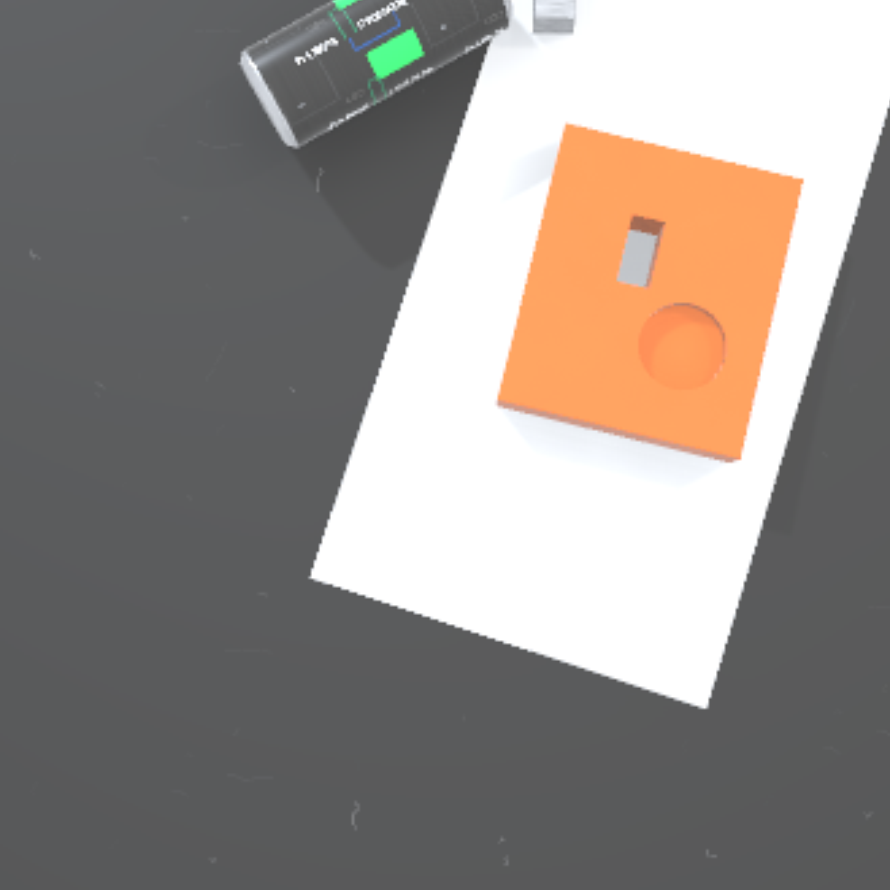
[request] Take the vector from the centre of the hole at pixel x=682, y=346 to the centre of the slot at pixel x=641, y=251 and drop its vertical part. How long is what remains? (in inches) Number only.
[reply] 2
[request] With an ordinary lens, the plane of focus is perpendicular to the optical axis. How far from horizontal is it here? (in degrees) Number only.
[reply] 5
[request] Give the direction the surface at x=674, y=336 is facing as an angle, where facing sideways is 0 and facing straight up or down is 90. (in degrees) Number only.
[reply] 90
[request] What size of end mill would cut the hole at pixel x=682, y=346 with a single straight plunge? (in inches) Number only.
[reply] 2
